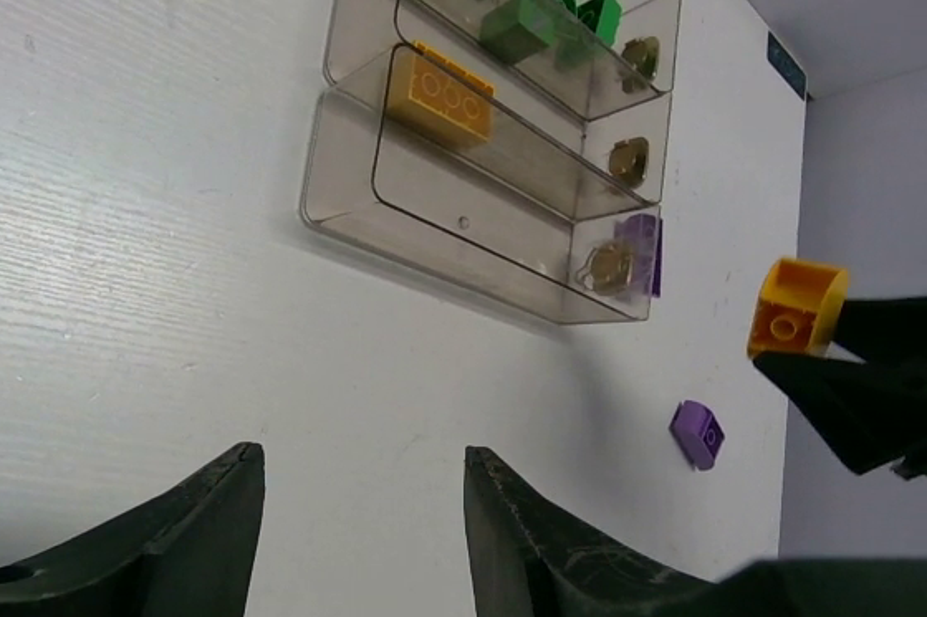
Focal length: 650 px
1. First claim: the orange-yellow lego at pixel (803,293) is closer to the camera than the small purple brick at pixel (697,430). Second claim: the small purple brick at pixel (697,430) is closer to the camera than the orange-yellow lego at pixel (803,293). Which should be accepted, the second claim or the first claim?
The first claim.
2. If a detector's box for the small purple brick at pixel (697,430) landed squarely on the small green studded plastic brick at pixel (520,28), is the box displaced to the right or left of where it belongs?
Left.
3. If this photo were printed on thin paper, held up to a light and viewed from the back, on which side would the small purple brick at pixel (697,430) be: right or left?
Left.
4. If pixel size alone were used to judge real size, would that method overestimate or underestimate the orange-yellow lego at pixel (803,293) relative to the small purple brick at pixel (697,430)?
Overestimate.
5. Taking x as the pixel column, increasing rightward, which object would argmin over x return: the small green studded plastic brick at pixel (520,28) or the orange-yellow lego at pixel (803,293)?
The small green studded plastic brick.
